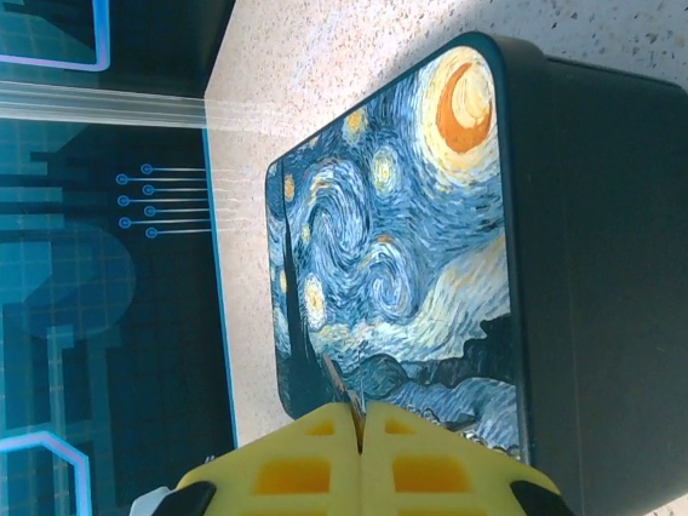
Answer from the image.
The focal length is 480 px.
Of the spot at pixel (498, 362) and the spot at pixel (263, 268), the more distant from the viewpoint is the spot at pixel (263, 268).
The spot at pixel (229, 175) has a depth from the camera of 0.645 meters.
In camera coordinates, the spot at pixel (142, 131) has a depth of 0.804 meters.
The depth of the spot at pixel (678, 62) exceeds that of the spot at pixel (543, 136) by 0.036 meters.
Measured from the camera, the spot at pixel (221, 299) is 0.785 meters away.
